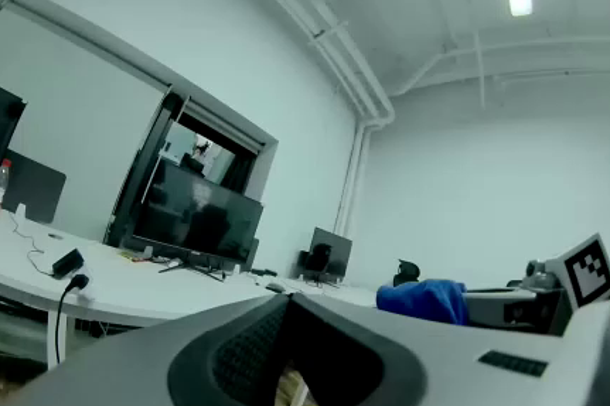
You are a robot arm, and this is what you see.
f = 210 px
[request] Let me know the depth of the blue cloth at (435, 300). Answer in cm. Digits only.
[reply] 18.6
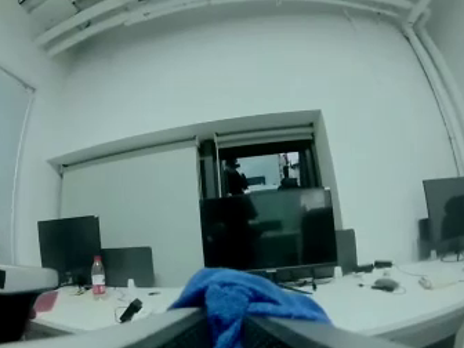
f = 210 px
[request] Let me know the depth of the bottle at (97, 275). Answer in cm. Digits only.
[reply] 91.7
